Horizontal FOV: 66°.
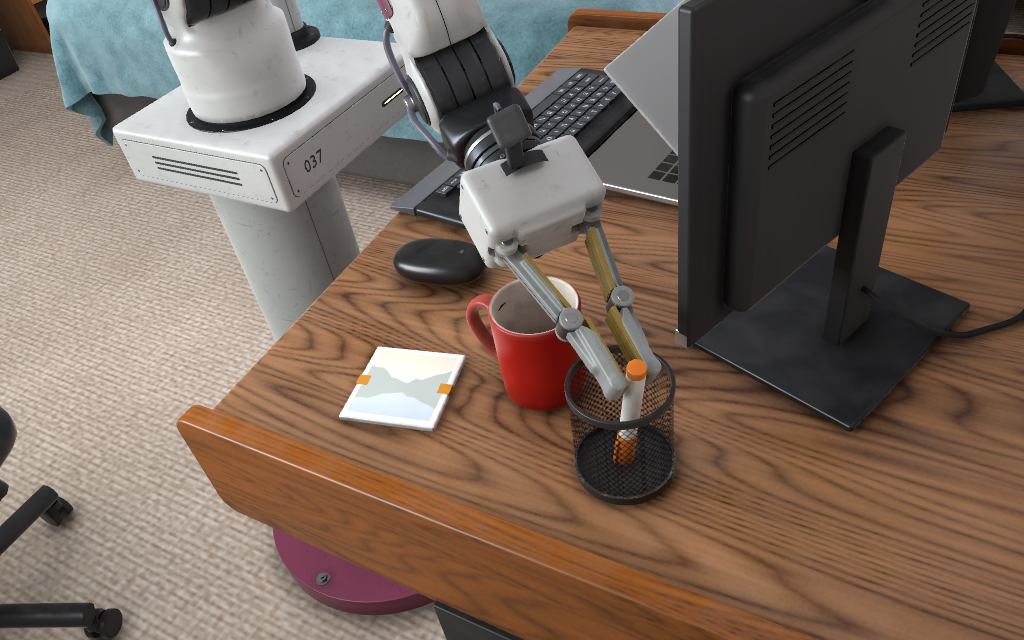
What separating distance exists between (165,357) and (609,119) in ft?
4.83

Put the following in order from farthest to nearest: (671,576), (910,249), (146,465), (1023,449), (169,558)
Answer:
(146,465) > (169,558) > (910,249) > (1023,449) > (671,576)

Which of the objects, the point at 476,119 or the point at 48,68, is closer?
the point at 476,119

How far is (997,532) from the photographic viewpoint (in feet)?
1.85

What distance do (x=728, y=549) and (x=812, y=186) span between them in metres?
0.27

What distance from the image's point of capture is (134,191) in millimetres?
2764

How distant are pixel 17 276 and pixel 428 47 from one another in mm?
2344

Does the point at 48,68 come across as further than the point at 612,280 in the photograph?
Yes

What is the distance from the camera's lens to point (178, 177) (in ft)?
3.31

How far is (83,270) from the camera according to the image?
2424 millimetres

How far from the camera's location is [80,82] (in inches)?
103.84

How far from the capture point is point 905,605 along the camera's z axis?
1.752 ft

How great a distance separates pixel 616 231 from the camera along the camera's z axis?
89.8cm

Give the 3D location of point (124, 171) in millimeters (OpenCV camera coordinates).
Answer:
(-1412, -541, 2890)

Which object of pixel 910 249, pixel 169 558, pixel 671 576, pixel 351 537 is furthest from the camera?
pixel 169 558

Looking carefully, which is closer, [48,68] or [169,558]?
[169,558]

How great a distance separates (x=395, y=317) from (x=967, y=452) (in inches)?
21.10

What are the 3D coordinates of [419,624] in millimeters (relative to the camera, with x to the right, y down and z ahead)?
(-163, 538, 1400)

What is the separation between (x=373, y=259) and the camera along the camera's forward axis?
3.025 feet

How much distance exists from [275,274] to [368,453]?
493 mm

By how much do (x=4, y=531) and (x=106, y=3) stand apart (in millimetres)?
1612

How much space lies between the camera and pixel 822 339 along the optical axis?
0.72m

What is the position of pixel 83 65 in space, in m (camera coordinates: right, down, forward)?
(-1.375, -0.816, 2.545)
